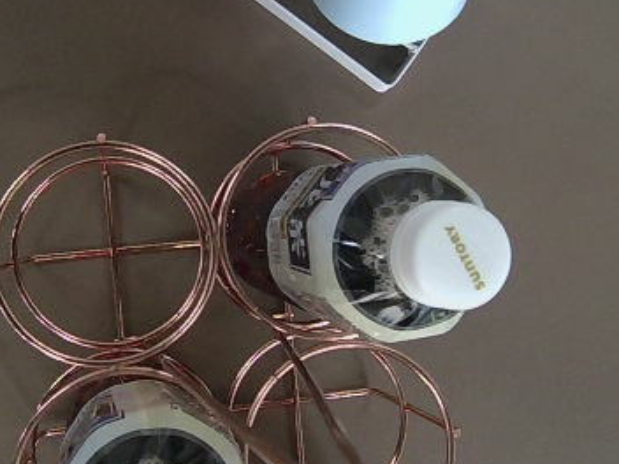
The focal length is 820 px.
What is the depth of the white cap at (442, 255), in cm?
22.7
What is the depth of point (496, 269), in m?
0.23
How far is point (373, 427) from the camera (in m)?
0.44
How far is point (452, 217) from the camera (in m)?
0.23
